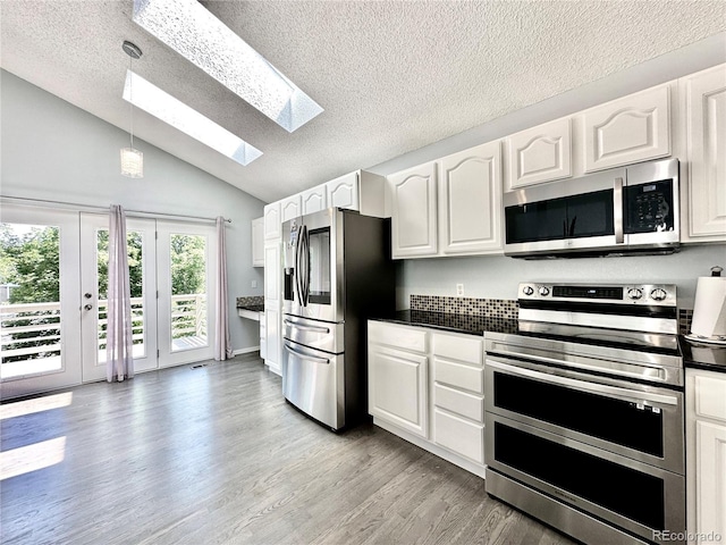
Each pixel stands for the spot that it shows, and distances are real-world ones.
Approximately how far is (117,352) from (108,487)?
2.47 m

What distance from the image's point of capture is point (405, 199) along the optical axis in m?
2.66

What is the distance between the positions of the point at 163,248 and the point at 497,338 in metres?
4.53

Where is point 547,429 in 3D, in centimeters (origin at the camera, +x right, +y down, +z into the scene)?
(96, 82, 158)

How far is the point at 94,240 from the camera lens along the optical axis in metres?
3.86

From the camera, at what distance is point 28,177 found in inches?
135

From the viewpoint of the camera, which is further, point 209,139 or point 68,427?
point 209,139

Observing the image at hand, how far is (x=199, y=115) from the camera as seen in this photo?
374 centimetres

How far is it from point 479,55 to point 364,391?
2.66m

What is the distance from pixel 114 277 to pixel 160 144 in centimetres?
188

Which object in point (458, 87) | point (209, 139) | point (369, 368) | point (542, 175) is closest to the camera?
point (542, 175)

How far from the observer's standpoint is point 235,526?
1.61 m

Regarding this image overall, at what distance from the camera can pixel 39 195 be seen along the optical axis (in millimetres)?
3502

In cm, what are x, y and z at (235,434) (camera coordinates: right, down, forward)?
(-106, 135, 253)

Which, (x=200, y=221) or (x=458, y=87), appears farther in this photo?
(x=200, y=221)

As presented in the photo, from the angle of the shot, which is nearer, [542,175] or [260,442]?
[542,175]

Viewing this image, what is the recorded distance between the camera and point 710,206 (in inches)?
55.1

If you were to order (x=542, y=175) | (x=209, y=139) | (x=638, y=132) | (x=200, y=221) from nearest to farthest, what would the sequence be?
(x=638, y=132) < (x=542, y=175) < (x=209, y=139) < (x=200, y=221)

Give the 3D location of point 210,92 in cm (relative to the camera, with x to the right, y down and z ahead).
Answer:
(-142, -168, 284)

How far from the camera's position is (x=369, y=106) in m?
2.57

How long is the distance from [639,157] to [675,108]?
0.80 ft

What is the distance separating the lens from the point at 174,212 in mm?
4398

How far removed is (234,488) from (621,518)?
2.05m
